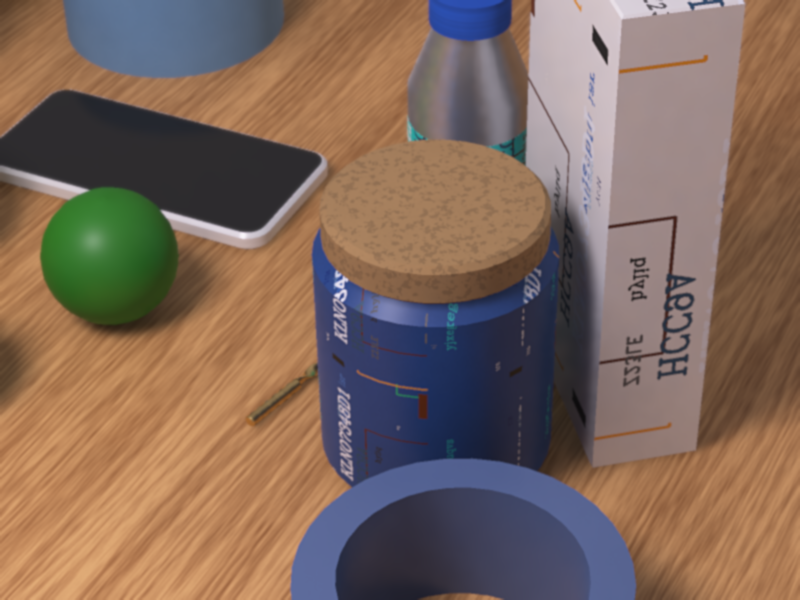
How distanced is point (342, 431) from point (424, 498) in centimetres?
5.9

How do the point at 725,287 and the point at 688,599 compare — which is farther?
the point at 725,287

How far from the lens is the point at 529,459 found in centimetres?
64.5

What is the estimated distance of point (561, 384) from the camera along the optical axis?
690mm

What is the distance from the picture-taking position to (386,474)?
0.59m

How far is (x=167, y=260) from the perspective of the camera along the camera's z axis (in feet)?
2.34

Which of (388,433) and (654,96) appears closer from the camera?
(654,96)

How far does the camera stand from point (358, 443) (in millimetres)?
634

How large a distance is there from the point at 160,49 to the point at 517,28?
17.3cm

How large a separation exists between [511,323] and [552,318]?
2.8cm

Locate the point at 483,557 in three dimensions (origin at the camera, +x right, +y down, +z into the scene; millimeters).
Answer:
(27, 83, 607)

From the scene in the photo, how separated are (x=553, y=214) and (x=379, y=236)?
0.09 m

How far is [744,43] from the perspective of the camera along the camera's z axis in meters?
0.89

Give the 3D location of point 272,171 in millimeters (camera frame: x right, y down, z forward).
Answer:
(-54, -55, 800)

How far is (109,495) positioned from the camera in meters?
0.66

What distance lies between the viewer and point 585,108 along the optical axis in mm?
605

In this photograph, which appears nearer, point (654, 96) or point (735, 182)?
point (654, 96)

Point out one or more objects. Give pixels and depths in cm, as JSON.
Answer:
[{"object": "box", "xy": [633, 206], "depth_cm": 59.6}, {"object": "phone", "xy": [162, 165], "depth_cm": 80.5}]
